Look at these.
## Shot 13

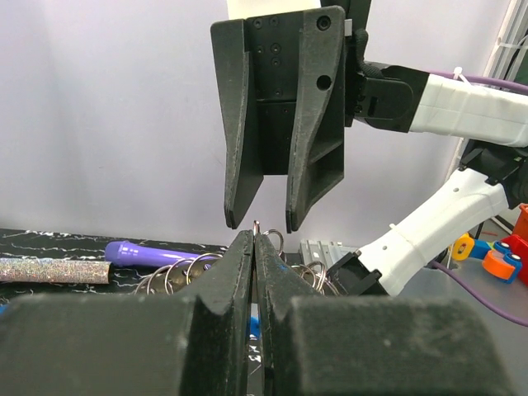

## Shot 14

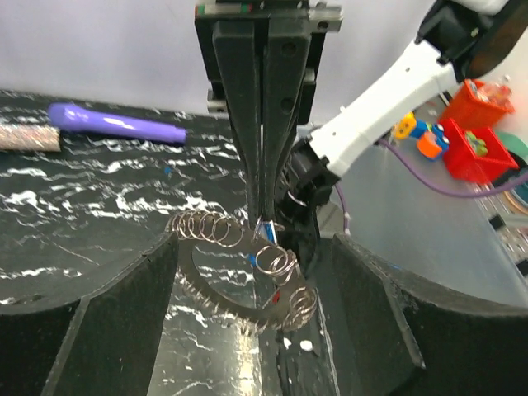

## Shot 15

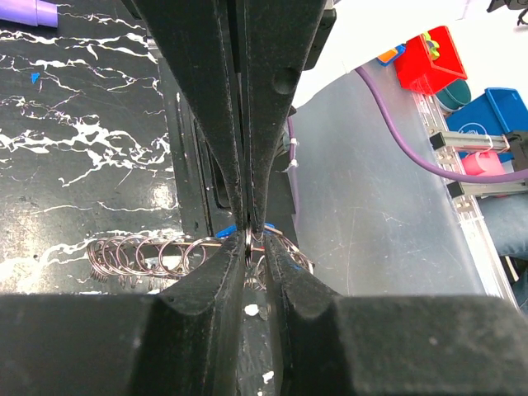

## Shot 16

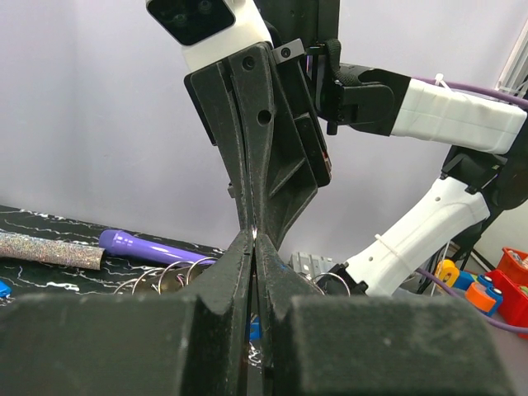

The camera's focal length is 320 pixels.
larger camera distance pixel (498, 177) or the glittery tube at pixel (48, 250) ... The glittery tube at pixel (48, 250)
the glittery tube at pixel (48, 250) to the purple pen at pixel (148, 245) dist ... 16.5 cm
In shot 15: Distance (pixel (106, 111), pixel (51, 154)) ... 8.2 cm
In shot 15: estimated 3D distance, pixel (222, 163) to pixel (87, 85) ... 35.3 cm
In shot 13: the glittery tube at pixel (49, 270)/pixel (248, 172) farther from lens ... The glittery tube at pixel (49, 270)
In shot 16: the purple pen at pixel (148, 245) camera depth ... 62.0 cm
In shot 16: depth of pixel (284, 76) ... 20.7 cm
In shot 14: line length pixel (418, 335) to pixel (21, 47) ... 76.3 cm
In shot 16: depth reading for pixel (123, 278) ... 56.9 cm
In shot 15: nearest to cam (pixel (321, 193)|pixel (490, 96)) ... Pixel (321, 193)
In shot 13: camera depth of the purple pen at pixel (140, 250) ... 61.4 cm
